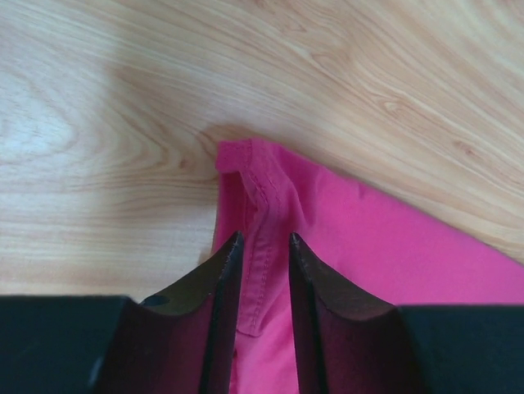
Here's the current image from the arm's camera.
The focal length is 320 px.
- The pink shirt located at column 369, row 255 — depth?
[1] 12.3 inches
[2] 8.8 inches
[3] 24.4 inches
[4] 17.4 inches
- [2] 8.8 inches
